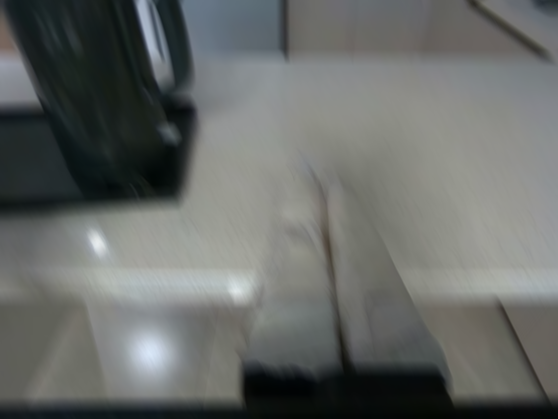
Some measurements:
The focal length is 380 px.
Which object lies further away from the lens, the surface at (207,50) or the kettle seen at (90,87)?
the surface at (207,50)
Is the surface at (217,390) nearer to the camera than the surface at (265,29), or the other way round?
the surface at (217,390)
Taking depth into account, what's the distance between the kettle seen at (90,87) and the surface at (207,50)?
1495 mm
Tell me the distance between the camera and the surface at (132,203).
428 mm
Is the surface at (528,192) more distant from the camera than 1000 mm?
no
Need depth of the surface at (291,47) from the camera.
1803 mm
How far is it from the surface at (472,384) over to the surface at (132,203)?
1174 mm
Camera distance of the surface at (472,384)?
1130 mm
